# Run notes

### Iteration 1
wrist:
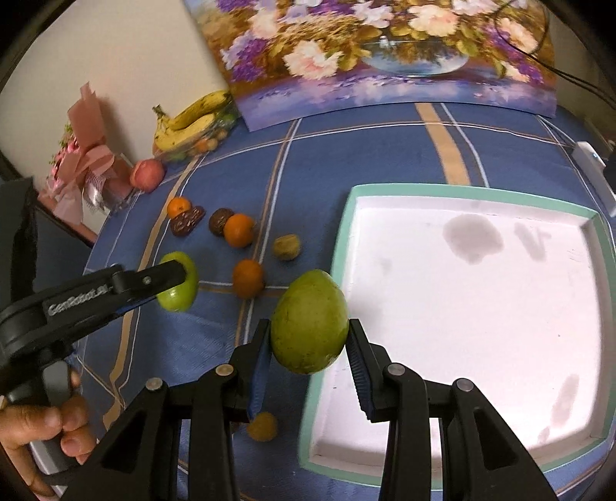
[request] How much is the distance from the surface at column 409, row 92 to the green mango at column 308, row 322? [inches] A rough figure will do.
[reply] ~14 inches
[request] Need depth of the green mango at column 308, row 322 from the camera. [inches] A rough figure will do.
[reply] ~4 inches
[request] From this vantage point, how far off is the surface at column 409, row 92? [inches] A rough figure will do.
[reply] ~10 inches

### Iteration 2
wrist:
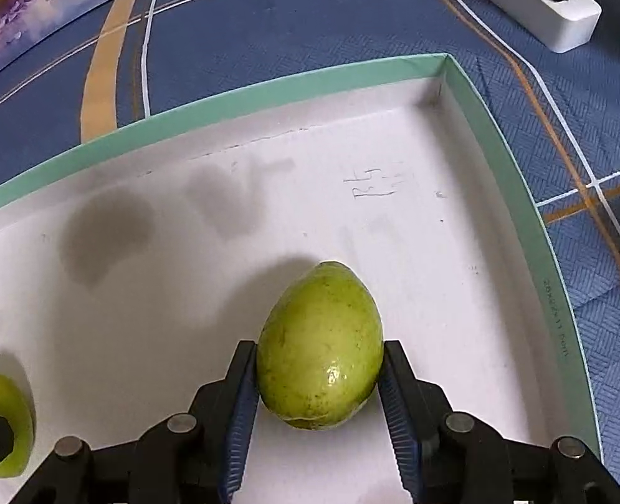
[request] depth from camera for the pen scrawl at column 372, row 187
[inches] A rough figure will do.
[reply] ~6 inches

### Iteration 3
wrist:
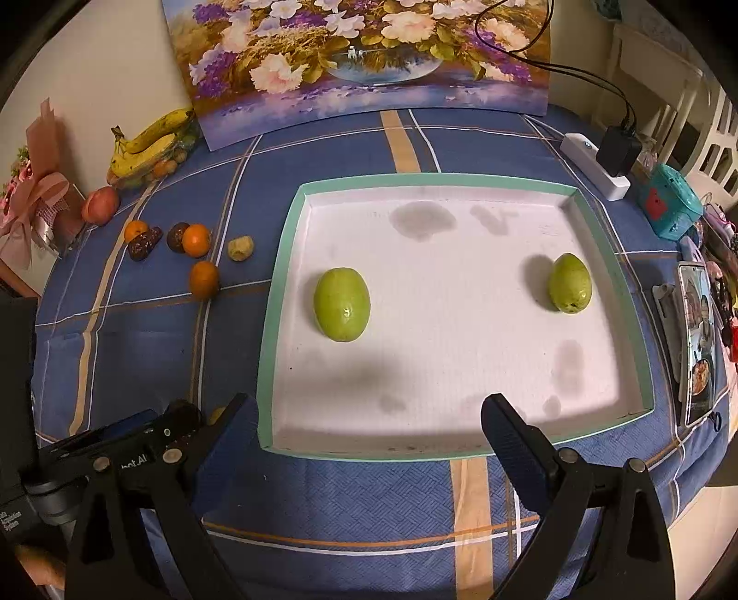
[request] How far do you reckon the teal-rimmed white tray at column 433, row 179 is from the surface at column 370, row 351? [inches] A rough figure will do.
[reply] ~7 inches
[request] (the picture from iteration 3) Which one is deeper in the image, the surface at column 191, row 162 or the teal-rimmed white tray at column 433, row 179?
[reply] The surface at column 191, row 162
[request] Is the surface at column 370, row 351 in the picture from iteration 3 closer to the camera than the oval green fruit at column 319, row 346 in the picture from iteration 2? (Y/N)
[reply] N

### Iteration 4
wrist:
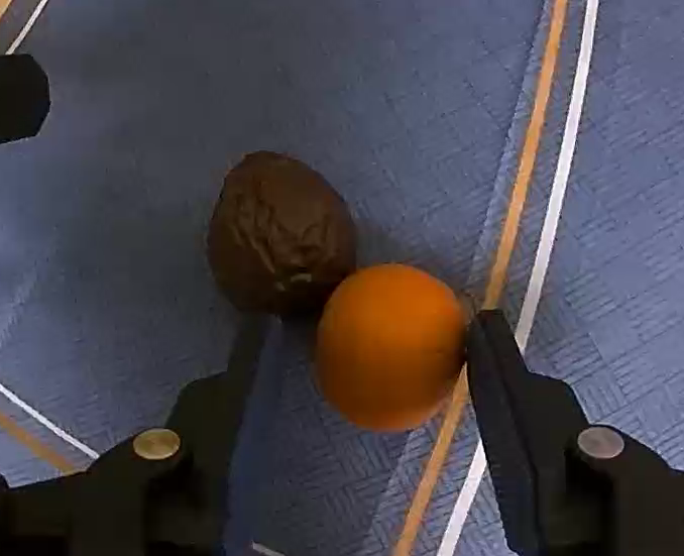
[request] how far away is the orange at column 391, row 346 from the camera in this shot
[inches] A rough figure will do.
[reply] ~5 inches
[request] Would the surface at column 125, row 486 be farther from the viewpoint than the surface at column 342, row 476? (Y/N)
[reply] N
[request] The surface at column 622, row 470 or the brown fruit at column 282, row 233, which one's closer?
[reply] The surface at column 622, row 470
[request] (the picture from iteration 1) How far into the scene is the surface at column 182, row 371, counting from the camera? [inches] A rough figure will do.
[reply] ~8 inches
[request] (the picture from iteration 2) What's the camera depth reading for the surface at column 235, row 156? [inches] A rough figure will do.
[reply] ~7 inches

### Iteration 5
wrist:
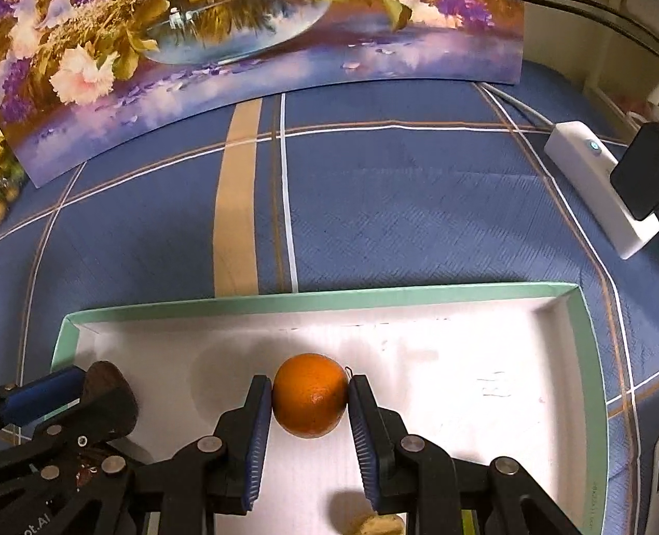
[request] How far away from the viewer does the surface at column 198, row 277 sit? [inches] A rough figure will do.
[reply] ~7 inches

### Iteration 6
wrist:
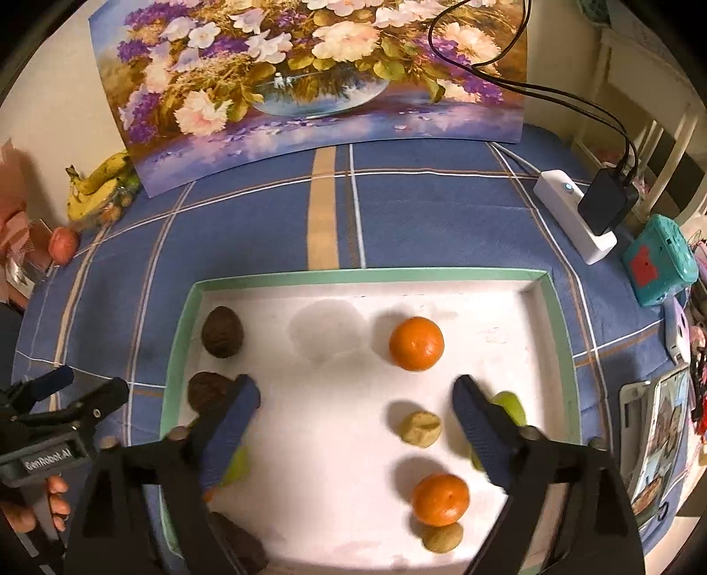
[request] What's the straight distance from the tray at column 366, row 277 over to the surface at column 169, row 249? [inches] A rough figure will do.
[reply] ~9 inches
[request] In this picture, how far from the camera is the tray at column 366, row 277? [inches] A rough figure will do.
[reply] ~8 inches
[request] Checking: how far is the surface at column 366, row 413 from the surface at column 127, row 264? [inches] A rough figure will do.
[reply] ~14 inches
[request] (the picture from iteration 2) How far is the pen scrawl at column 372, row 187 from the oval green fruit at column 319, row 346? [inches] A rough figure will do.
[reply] ~3 inches
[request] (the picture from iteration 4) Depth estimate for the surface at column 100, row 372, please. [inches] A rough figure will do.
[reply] ~6 inches
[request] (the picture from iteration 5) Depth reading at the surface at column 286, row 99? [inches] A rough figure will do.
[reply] ~10 inches
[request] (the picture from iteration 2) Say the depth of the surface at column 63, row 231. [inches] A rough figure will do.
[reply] ~7 inches
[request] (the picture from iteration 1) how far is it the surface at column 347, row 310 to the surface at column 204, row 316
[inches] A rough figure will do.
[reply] ~7 inches
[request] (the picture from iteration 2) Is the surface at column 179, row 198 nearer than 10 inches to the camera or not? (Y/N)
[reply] Y
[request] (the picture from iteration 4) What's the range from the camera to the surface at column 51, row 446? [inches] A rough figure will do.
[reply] ~6 inches
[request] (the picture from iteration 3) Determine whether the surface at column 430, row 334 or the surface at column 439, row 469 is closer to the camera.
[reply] The surface at column 439, row 469
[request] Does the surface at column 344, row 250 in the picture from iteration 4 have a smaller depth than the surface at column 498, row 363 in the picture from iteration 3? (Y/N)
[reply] Y
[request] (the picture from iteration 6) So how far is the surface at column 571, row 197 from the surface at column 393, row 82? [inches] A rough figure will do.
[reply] ~10 inches
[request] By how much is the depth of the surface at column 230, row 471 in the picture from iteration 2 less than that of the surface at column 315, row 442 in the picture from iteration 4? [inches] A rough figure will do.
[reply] 3 inches
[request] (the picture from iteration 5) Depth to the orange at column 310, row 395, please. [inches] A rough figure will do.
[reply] ~4 inches
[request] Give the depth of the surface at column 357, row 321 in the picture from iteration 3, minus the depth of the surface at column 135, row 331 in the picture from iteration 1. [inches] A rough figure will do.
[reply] -3 inches
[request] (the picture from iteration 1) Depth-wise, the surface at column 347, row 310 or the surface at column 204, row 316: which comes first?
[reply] The surface at column 347, row 310
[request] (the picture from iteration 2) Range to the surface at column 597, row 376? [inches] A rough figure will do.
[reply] ~5 inches
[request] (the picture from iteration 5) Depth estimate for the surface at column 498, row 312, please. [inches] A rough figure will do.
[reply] ~6 inches
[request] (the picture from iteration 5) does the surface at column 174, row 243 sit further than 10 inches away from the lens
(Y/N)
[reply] N
